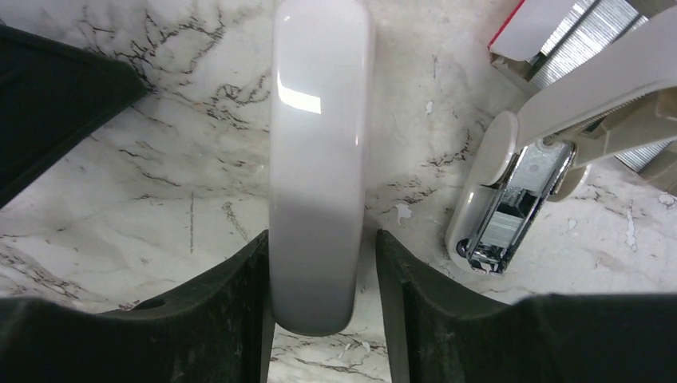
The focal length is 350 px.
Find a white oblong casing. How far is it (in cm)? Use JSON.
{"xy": [322, 29], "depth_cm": 8.9}
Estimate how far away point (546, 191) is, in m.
0.115
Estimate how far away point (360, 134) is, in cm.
9.6
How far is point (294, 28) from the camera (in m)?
0.089
